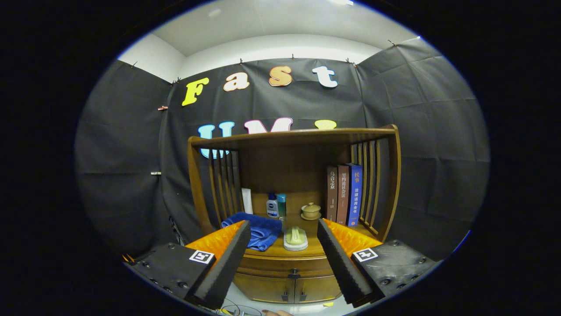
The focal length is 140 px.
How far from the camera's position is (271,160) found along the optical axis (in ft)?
2.206

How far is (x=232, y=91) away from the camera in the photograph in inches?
42.70

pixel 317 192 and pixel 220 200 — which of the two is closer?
pixel 220 200

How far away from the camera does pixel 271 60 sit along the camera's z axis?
1150 mm

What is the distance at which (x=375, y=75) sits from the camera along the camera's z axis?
85.1 cm

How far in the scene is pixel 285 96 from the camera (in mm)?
1083

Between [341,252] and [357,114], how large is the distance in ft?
4.115

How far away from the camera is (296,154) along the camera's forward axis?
0.659 metres

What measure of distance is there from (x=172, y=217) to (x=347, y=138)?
152.9 cm

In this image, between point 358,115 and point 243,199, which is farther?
point 358,115

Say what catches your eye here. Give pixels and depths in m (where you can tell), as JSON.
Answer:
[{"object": "lidded ceramic pot", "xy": [310, 211], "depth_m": 0.553}, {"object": "small dark knob", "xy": [294, 273]}, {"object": "top shelf", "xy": [293, 136], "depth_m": 0.324}, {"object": "white tube", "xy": [247, 200], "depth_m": 0.613}, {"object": "folded blue towel", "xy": [259, 231], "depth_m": 0.397}, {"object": "countertop", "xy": [280, 251], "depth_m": 0.363}]

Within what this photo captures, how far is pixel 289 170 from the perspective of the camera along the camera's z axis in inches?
26.15

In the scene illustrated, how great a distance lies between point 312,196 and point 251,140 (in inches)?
17.52

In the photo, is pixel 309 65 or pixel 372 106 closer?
pixel 372 106

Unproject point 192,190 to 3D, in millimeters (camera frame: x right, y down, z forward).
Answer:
(-259, 87, 343)

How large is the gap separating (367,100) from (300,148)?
942 millimetres

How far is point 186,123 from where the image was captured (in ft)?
3.356

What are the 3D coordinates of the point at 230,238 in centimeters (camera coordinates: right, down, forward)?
(-4.5, 7.2, 9.8)
